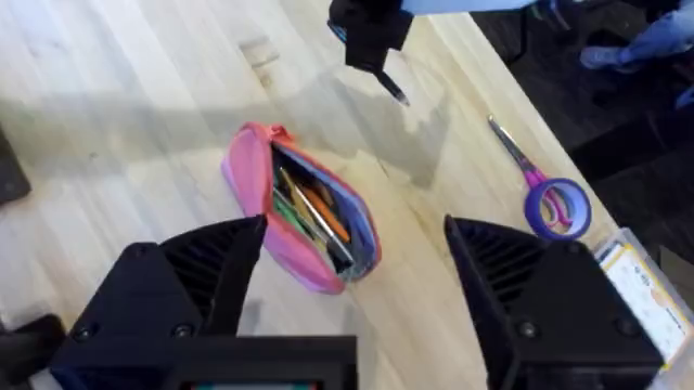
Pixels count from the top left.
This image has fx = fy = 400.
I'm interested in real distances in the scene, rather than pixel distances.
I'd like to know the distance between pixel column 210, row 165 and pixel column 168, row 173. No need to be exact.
About 5cm.
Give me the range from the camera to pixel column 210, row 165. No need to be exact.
About 49cm.
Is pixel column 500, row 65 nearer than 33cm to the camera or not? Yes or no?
No.
